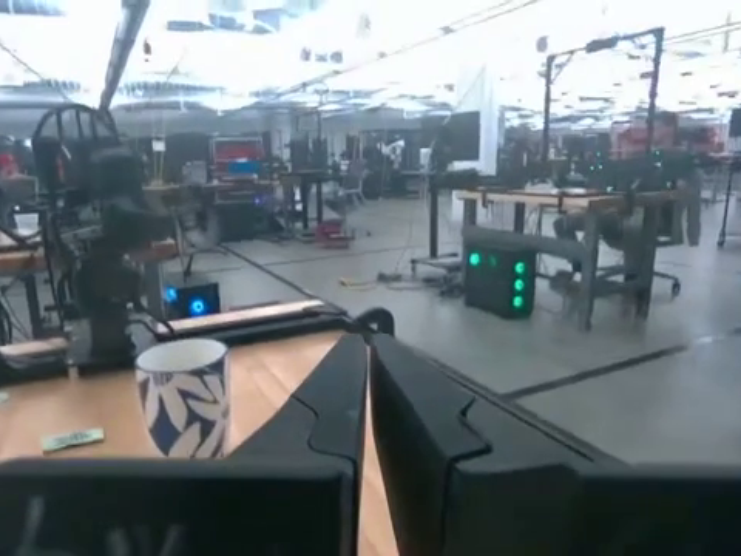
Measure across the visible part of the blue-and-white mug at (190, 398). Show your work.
Physical size ~ 7.6 cm
Opposite edges: (140, 400), (226, 397)
Apparent size = sqrt((226 - 140)**2 + (400 - 397)**2) = 86 px
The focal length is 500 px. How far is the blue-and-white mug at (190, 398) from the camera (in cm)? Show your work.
Depth = focal length * physical size / apparent size = 500 * 7.6 / 86 = 44.2 cm
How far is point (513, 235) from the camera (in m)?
3.97
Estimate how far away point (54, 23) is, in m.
4.73
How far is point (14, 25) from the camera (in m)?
4.60
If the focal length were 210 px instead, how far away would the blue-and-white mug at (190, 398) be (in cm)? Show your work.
Depth = focal length * physical size / apparent size = 210 * 7.6 / 86 = 18.6 cm
